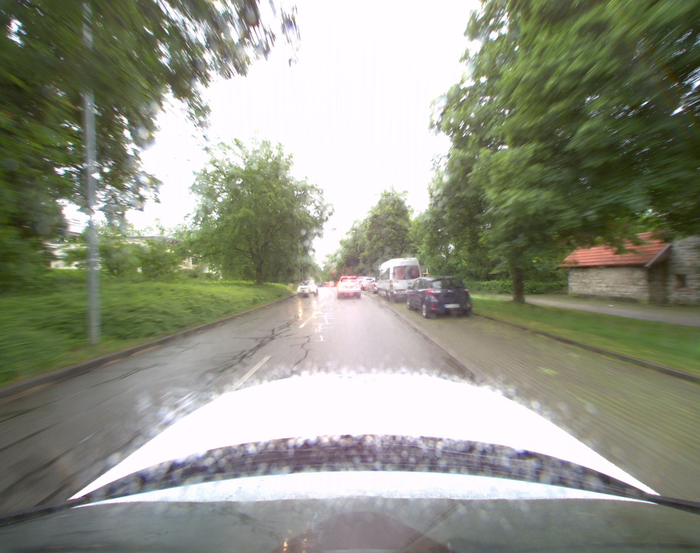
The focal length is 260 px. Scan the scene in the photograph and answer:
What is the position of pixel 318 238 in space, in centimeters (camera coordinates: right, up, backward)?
(-291, 284, -2075)

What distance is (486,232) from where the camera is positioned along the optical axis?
686 centimetres

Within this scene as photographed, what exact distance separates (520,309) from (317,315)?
7.95 m

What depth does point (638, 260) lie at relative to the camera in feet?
51.4

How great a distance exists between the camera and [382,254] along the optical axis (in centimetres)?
3814

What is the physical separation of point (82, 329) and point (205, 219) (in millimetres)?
15416

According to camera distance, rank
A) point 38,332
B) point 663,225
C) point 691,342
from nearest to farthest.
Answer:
point 691,342 → point 38,332 → point 663,225

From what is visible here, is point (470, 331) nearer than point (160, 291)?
Yes

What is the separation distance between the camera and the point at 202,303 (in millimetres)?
10162

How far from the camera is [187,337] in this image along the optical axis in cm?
801

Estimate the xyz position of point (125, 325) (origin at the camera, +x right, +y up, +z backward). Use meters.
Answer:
(-6.07, -1.32, -6.92)

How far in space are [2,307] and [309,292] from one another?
18.0m

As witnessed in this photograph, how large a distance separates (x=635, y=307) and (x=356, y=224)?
56769 mm

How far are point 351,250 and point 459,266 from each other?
3269cm

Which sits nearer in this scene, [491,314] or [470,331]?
[470,331]

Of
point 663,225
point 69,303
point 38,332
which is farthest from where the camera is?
point 663,225

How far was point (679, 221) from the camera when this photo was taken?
8.62 meters

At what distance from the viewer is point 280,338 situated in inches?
268

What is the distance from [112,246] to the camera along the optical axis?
1427 cm

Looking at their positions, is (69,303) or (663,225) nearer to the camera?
(69,303)

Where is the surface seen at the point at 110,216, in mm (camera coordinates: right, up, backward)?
(-13548, 3174, -14500)

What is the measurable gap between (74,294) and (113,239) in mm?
10861

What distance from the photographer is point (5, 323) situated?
5.03m
